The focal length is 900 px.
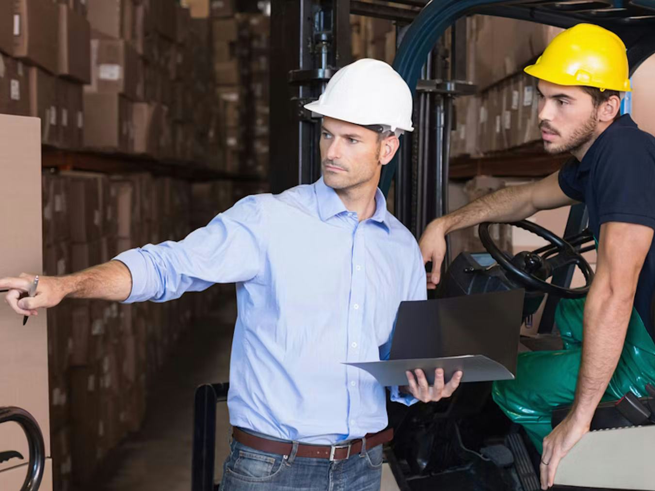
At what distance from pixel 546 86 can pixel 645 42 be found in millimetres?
692

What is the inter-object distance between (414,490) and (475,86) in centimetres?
151

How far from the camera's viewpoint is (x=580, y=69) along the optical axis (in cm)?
217

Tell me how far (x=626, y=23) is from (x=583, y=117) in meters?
0.63

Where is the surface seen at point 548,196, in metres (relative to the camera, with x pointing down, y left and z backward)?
(-0.15, -0.69, -2.78)

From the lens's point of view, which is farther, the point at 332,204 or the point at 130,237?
the point at 130,237

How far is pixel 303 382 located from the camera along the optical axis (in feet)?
6.40

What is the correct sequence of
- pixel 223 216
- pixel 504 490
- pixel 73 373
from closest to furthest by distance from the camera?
pixel 223 216
pixel 504 490
pixel 73 373

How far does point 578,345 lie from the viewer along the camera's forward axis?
8.66 feet

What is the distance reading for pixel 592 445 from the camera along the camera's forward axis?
2036 millimetres

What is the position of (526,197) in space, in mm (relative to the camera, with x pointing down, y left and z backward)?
(-152, -634, -2844)

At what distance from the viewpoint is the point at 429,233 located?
273 cm

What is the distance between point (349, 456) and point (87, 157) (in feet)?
12.9

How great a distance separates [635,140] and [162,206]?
630 cm

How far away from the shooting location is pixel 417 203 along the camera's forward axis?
326 centimetres

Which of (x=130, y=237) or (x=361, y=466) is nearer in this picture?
(x=361, y=466)

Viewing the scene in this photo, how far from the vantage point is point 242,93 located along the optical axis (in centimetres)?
1085

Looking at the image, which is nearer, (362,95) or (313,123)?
(362,95)

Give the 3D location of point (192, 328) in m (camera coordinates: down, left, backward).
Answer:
(0.91, 1.47, -9.85)

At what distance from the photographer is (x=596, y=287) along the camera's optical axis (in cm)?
200

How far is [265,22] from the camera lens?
10.9 meters

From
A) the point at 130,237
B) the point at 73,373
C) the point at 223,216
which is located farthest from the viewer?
the point at 130,237

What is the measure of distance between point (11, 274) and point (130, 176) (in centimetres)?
442
